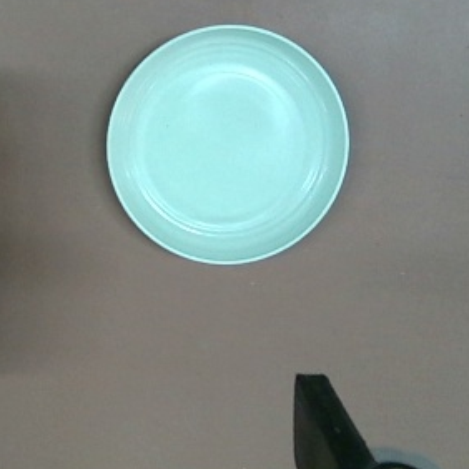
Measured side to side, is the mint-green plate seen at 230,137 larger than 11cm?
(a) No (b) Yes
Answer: b
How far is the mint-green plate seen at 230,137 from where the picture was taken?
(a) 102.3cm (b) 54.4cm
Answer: b
